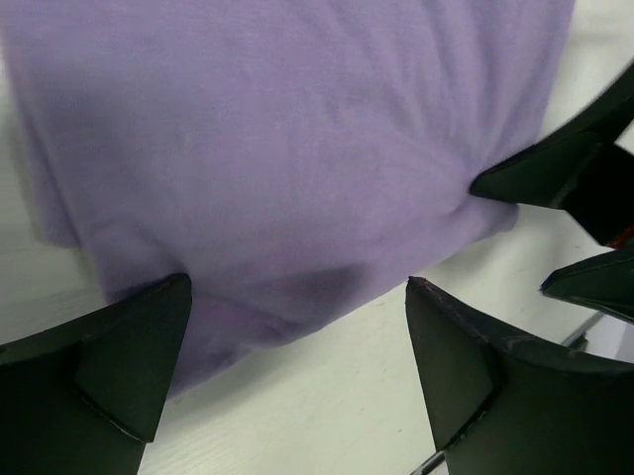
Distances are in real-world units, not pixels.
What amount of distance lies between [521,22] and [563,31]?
0.056m

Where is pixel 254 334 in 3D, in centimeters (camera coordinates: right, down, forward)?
(-2.5, 4.2, 17.3)

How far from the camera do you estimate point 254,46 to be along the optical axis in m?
0.134

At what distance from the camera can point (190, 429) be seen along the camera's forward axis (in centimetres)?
18.1

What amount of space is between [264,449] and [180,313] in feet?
0.390

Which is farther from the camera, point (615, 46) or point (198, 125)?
point (615, 46)

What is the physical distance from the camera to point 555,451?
62 mm

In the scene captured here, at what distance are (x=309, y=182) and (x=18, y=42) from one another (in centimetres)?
10.3

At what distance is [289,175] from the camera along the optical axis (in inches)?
6.23

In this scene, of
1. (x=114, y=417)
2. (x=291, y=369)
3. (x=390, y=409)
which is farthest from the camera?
(x=390, y=409)

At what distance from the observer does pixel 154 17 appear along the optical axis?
11.6cm

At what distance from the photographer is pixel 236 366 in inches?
7.29

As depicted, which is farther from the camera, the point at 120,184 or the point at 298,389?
the point at 298,389

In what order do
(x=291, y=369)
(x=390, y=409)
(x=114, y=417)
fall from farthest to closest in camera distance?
(x=390, y=409)
(x=291, y=369)
(x=114, y=417)

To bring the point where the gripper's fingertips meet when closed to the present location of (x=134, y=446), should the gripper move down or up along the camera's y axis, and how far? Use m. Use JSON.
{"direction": "down", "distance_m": 0.040}

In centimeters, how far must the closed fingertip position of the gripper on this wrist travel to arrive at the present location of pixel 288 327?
4.2

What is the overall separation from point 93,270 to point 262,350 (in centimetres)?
9.2

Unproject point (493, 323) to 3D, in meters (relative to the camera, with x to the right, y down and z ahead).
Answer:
(0.046, 0.020, 0.096)

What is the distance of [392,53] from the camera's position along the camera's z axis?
0.546 feet

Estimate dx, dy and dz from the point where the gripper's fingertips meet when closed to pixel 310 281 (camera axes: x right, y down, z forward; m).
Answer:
(0.006, 0.002, 0.034)

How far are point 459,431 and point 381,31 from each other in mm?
149

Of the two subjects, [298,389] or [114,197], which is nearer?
[114,197]

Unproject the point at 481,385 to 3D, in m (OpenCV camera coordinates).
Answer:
(0.037, 0.031, 0.082)

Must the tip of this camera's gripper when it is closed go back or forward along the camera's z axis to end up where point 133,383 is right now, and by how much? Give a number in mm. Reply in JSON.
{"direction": "back", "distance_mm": 44}

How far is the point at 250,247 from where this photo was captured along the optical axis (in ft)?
0.516

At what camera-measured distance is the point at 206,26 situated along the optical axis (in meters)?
0.124

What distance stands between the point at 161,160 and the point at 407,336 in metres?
0.198
